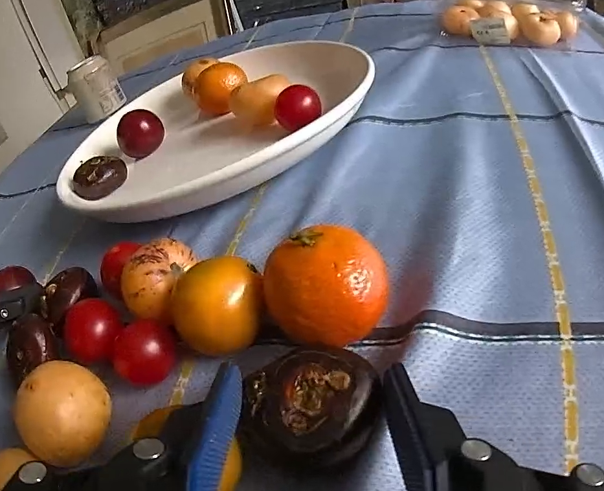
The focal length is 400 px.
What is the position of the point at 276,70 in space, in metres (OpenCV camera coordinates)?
(-0.024, -0.165, 0.351)

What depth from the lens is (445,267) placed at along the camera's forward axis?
0.509 ft

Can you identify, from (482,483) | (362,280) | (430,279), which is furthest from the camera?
(430,279)

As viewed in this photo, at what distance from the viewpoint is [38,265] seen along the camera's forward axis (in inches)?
10.23

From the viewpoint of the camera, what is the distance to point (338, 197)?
20.9cm

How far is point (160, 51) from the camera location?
51.03 inches

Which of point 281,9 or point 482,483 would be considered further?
point 281,9

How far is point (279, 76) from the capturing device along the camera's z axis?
268 mm

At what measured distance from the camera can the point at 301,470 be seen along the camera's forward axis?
0.11 m

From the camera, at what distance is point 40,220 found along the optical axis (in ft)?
1.04

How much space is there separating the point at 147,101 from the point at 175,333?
0.954 ft

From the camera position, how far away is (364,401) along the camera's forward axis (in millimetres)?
109

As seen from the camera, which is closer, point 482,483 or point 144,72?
point 482,483

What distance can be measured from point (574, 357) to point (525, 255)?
0.05m

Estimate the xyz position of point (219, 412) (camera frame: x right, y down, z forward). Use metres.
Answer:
(-0.021, 0.042, 0.093)

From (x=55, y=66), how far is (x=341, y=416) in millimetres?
1714

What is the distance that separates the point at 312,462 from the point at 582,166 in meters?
0.20
